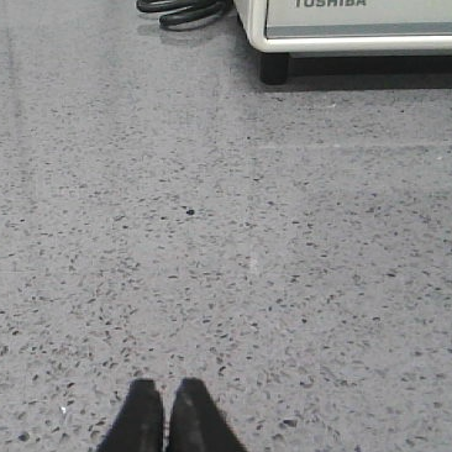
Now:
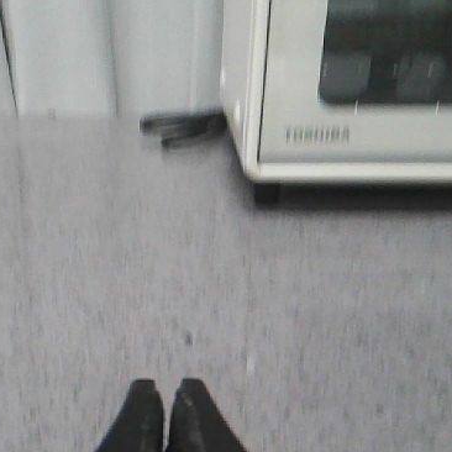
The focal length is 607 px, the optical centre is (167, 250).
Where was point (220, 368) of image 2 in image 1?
[224, 237]
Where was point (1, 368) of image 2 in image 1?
out of view
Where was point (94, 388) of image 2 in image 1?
[91, 259]
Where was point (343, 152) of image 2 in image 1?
[358, 18]
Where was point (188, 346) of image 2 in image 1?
[190, 216]
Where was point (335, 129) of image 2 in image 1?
out of view
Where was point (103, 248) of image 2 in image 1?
[98, 128]
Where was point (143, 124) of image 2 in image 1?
[140, 4]
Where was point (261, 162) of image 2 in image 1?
[268, 31]
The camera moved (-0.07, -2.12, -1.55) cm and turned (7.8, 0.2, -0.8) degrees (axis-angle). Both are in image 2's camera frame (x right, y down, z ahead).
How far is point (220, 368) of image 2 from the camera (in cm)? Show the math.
Same point in image 1: (224, 237)
Lens distortion: small
With the camera's turn undone = (224, 237) rotated by (-7.8, -0.2, 0.8) degrees = (222, 321)
Disparity in y = 321 - 368 = -47 px
Pixels from centre = 321 - 250 = 71 px
Depth = (focal length · move down - pixels from centre · move ahead) / disparity = (607 · (-2.12) - 71 · (-1.55)) / (-47) = (-1286.84 - (-110.05)) / (-47) = -1176.79 / (-47) = 25.0 cm
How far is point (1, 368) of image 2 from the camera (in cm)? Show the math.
Same point in image 1: out of view, so can't triangulate
Depth ≈ 25.7 cm
